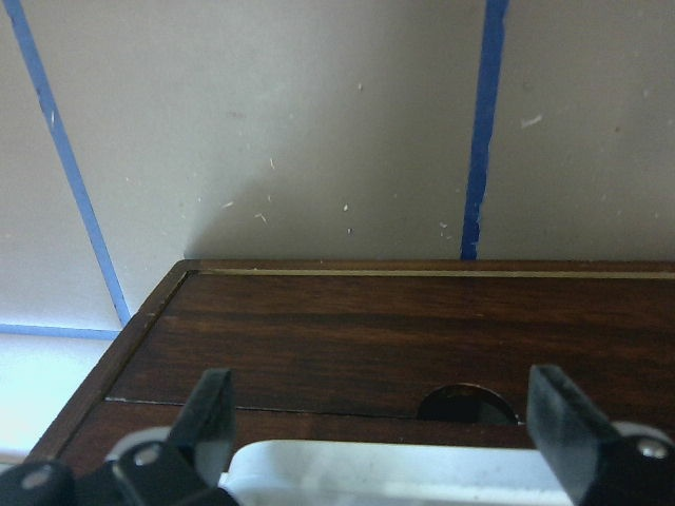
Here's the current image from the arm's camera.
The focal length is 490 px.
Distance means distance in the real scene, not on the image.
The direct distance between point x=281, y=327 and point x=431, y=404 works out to 87 mm.
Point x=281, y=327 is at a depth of 254 mm.
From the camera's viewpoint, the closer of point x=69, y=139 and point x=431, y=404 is point x=431, y=404.
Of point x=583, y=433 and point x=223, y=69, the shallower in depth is point x=583, y=433.
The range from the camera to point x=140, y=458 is 96 mm.
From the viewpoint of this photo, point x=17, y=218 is 323 mm away.
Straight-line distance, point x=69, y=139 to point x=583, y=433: 297 mm.
